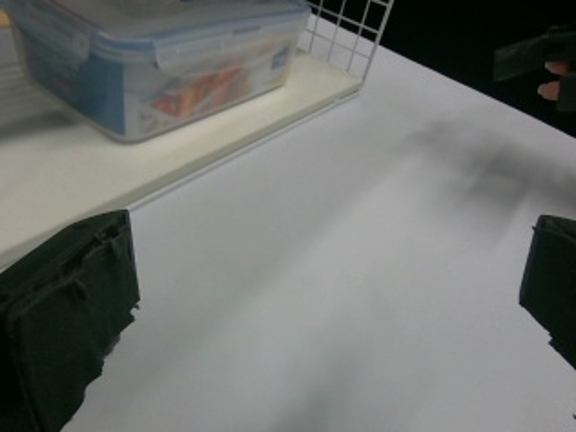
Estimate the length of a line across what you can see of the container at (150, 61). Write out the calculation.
Actual span ~ 19.6 cm
Edges: (24, 68), (288, 68)
Span in the image = 288 - 24 = 264 px
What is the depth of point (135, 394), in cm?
15.5
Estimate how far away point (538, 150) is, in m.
0.43
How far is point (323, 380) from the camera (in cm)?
17.8
